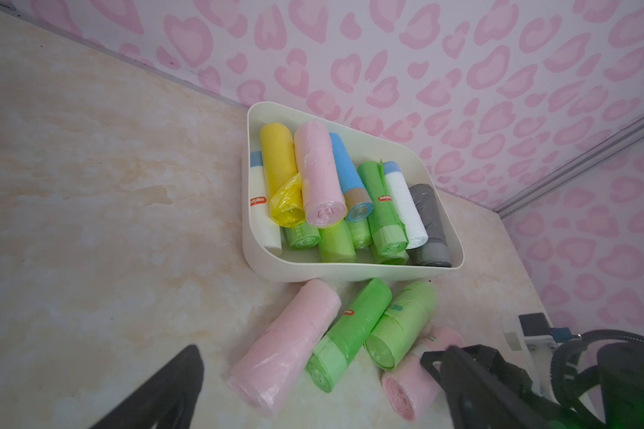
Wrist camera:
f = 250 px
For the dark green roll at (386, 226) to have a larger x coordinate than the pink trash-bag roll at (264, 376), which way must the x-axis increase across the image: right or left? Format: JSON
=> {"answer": "right"}
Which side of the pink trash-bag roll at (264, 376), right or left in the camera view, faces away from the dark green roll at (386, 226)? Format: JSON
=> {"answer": "left"}
